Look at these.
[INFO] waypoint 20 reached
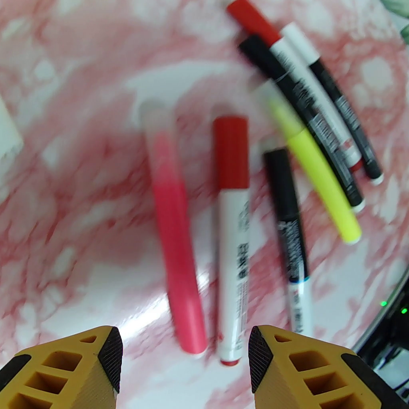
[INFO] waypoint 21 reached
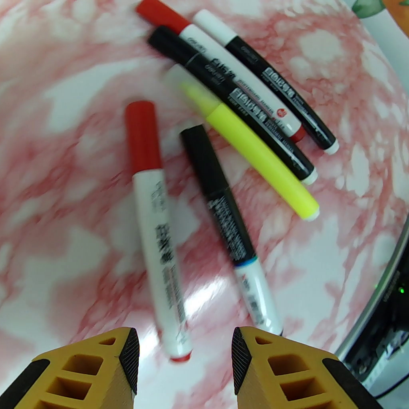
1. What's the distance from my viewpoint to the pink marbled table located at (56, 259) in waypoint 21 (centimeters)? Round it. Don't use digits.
Thirteen centimetres.
